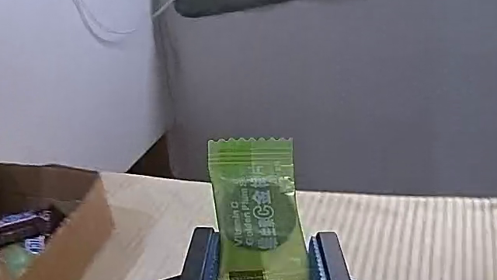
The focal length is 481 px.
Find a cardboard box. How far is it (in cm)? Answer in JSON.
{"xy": [83, 231], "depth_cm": 38.3}
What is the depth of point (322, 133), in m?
0.905
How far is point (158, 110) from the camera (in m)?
0.929
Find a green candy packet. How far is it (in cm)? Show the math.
Position in the image: (256, 219)
Edges: (216, 221), (299, 215)
Size in pixels = sqrt((299 - 216)^2 + (221 - 215)^2) = 83 px
Real size: about 2.2 cm
Distance from the camera = focal length * real size / size in pixels = 481 * 2.2 / 83 = 12.7 cm
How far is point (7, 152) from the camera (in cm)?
54.6
